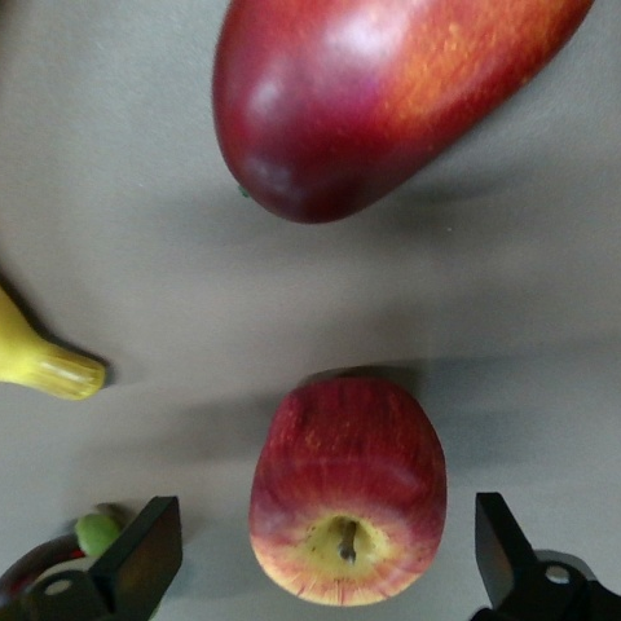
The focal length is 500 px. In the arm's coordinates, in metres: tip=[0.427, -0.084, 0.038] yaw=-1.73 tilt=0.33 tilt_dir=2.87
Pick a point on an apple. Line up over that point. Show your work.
Apple: at (347, 493)
Going straight down, the gripper lands at: (330, 505)
Gap right in the image ≈ 0.006 m
Gap up in the image ≈ 0.013 m
Image right, in the arm's axes = (cos(yaw), sin(yaw)) = (cos(-1.73), sin(-1.73)) = (-0.159, -0.987)
Image up, in the arm's axes = (-sin(yaw), cos(yaw)) = (0.987, -0.159)
Move = gap right × image right + gap up × image up = 0.006 × (-0.159, -0.987) + 0.013 × (0.987, -0.159) = (0.012, -0.008) m
New position = tip + move = (0.427, -0.084) + (0.012, -0.008) = (0.439, -0.092) m
Length of the move = √(0.012² + (-0.008)²) = 0.014 m
Lined up before the move (within 0.02 m)? 0.014 < 0.02, so yes
